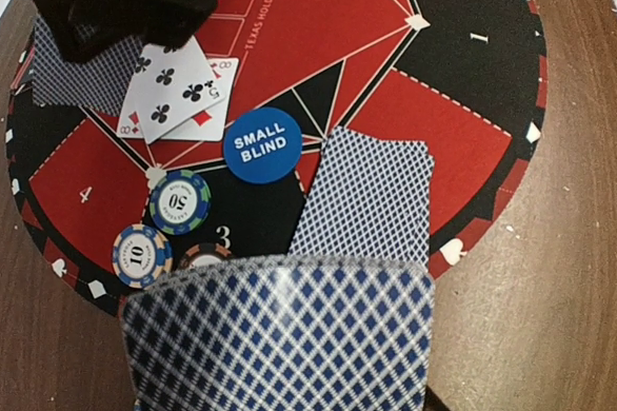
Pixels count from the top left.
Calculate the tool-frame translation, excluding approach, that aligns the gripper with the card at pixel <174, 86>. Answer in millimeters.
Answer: 86 to the left, 61 up
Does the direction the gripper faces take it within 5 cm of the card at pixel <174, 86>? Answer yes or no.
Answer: no
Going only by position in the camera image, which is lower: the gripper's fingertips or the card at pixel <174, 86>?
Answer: the gripper's fingertips
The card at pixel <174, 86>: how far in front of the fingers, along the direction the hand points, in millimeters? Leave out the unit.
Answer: 178
